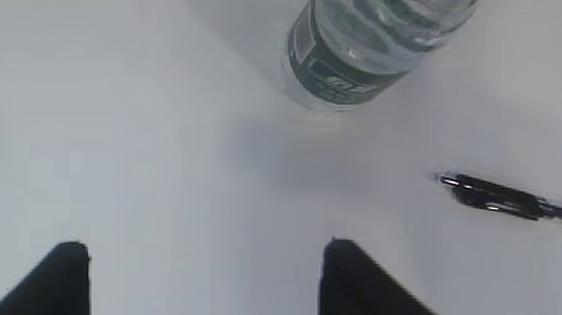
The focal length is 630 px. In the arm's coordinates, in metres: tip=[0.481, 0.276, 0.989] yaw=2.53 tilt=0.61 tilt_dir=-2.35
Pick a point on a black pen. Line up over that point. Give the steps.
Black pen: pixel (478, 193)
Where the gripper would land: (152, 274)
Error right in the image ~ 0.177 m
Error up in the image ~ 0.045 m
Image right, in the arm's axes = (cos(yaw), sin(yaw)) = (cos(2.53), sin(2.53)) = (-0.819, 0.574)
Image up, in the arm's axes = (-sin(yaw), cos(yaw)) = (-0.574, -0.819)
Move = error right * image right + error up * image up = 0.177 * (-0.819, 0.574) + 0.045 * (-0.574, -0.819) = (-0.171, 0.065) m
Goal = tip + move = (0.481, 0.276) + (-0.171, 0.065) = (0.310, 0.341) m
Length of the move = sqrt((-0.171)**2 + 0.065**2) = 0.183 m
Lined up before moving (within 0.02 m)? 0.183 >= 0.02, so no
